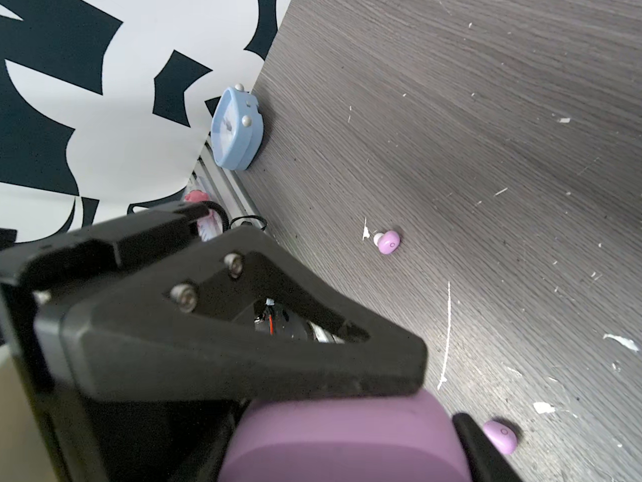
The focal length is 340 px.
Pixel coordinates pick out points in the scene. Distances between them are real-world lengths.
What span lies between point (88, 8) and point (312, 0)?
11.00 inches

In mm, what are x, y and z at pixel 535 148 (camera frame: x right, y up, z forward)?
(151, 60, 225)

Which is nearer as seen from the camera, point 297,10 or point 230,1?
point 297,10

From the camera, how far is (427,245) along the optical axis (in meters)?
0.279

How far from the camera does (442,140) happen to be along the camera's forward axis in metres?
0.279

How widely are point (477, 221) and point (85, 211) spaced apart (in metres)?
0.615

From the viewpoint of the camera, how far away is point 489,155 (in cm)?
24.8

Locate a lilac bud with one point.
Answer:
(501, 436)

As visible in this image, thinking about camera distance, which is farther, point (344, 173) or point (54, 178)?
point (54, 178)

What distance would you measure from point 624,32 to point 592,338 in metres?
0.178

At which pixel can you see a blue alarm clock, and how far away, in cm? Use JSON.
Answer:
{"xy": [234, 130], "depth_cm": 45.4}

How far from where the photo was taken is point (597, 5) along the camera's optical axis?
207mm

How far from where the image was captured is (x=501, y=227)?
236 mm

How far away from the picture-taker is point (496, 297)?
0.234 m

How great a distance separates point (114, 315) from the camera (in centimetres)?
7.4

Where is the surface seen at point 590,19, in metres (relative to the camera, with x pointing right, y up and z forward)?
(0.178, 0.137, 0.208)

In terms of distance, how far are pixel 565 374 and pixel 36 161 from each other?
674mm

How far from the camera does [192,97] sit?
0.558 meters
